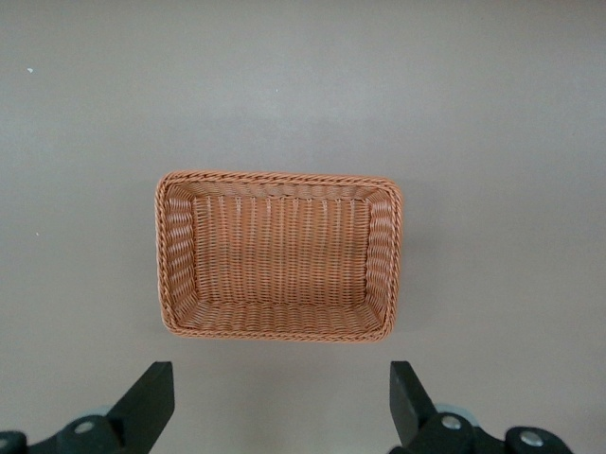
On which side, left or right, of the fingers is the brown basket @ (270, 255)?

left

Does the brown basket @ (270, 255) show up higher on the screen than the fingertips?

yes

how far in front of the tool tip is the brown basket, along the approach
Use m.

0.412

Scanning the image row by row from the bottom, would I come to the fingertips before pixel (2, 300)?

yes

